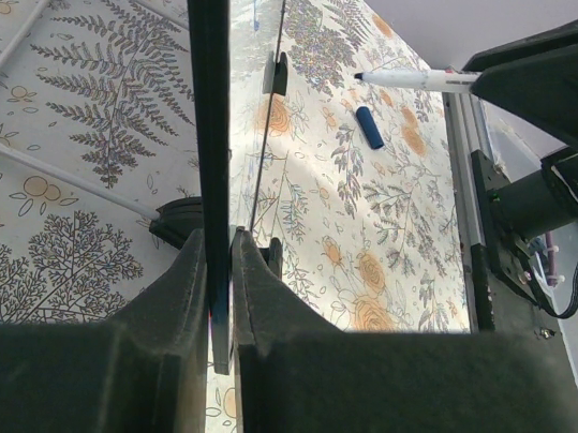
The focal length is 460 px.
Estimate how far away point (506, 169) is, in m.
0.638
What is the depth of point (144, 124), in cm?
26.8
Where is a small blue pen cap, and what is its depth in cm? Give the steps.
Position in the image: (364, 114)
Edge pixels: (360, 107), (378, 148)
Apparent size = sqrt((378 - 360)**2 + (148 - 107)**2) = 45 px
Physical size ~ 4.5 cm
Distance = focal length * physical size / apparent size = 460 * 4.5 / 45 = 46.0 cm
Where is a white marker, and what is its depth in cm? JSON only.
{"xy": [424, 79], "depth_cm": 21.8}
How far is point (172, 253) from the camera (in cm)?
23.4
